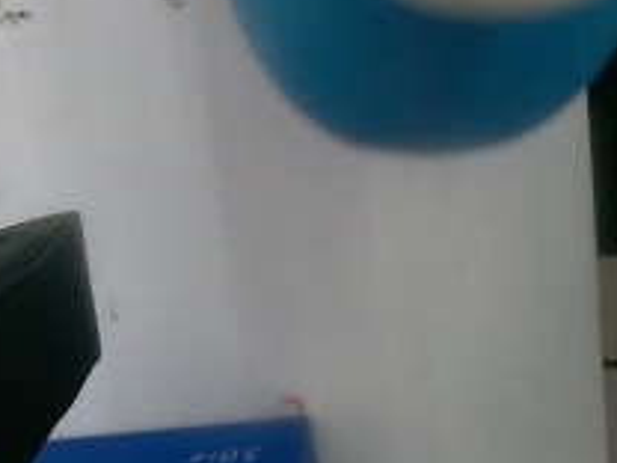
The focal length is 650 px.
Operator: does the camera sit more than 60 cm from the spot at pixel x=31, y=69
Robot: no
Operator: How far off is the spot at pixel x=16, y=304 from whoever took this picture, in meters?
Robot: Maybe 0.077 m.
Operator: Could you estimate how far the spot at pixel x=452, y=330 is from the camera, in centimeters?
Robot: The camera is 29.4 cm from the spot at pixel x=452, y=330.
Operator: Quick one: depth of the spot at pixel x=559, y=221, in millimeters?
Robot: Approximately 276 mm.
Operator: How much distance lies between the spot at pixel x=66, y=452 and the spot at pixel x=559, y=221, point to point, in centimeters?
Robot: 25.1 cm or so.
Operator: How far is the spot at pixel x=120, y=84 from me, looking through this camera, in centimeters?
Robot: It's 27.6 cm away.
